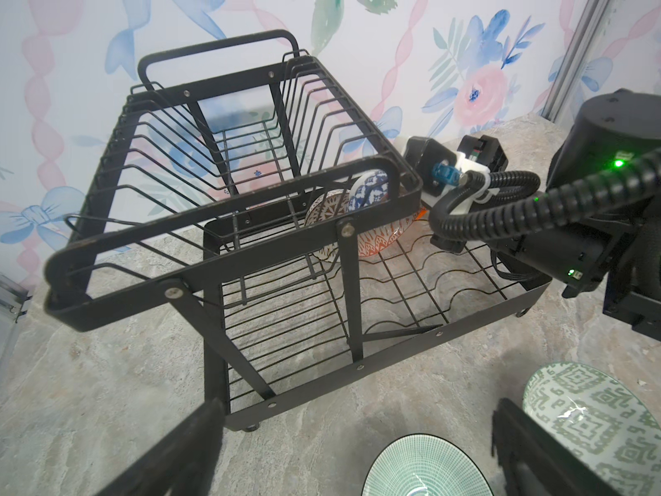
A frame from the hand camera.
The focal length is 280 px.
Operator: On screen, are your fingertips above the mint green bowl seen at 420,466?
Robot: Yes.
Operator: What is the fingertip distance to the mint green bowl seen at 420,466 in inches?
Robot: I'd put it at 9.1 inches.
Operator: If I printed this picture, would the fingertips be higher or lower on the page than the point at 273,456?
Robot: In the picture, the fingertips appear higher than the point at 273,456.
